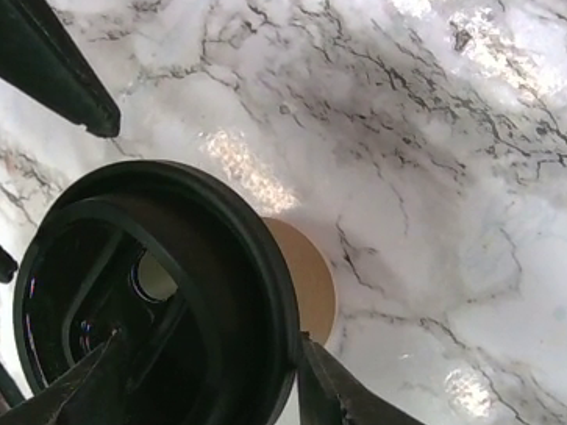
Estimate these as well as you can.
less depth (the lid near (217,242) vs the point at (271,25))	lid near (217,242)
farther object (the point at (171,153) | the point at (539,191))	point at (171,153)
measured depth of the point at (163,211) (inches)	5.9
depth at the point at (439,327) (inches)	9.1
the point at (438,400) depth (from camera) (inches)	9.1
